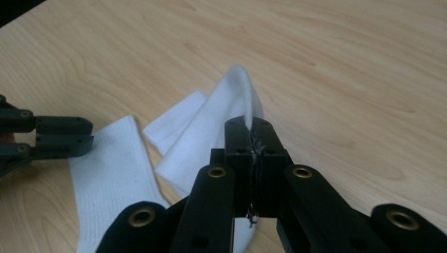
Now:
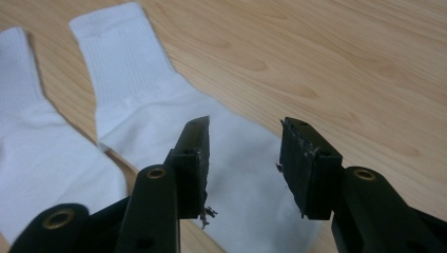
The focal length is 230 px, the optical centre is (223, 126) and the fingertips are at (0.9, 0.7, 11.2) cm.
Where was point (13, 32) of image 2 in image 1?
[125, 121]
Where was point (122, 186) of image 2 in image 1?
out of view
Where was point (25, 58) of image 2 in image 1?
[137, 150]
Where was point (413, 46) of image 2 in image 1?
out of view
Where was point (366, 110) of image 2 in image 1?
out of view
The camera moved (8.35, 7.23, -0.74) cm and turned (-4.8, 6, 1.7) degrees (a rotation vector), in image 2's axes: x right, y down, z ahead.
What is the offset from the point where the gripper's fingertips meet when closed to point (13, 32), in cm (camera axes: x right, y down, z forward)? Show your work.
In image 1: (125, 121)
Lens distortion: small
With the camera's turn undone = (125, 121) rotated by (4.8, -6, -1.7) degrees = (94, 104)
Disparity in x = 94 - 13 = 81 px
Pixels from centre = 94 - 223 = -129 px
Depth = (focal length · move right - pixels from centre · move ahead) / disparity = (230 · 8.35 - (-129) · (-0.74)) / 81 = (1920.5 - 95.46) / 81 = 1825.04 / 81 = 22.5 cm
Right of the camera ≈ -20.7 cm
Down from the camera ≈ -9.3 cm
Offset = (right, down, depth) - fingertips = (-20.7, -9.3, 22.5) - (0.9, 0.7, 11.2) = (-21.6, -10.0, 11.3) cm
Between the fingers? no
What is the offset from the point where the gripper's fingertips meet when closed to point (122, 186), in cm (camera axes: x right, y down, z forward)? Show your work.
In image 1: out of view, so can't triangulate
Depth by eye ≈ 16.3 cm
Right of the camera = (x - centre x) · depth / focal length = (122 - 223) · 16.3 / 230 = -7.2 cm
Down from the camera = (y - centre y) · depth / focal length = (186 - 126) · 16.3 / 230 = 4.3 cm
Offset = (right, down, depth) - fingertips = (-7.2, 4.3, 16.3) - (0.9, 0.7, 11.2) = (-8.1, 3.6, 5.1) cm
Between the fingers? no
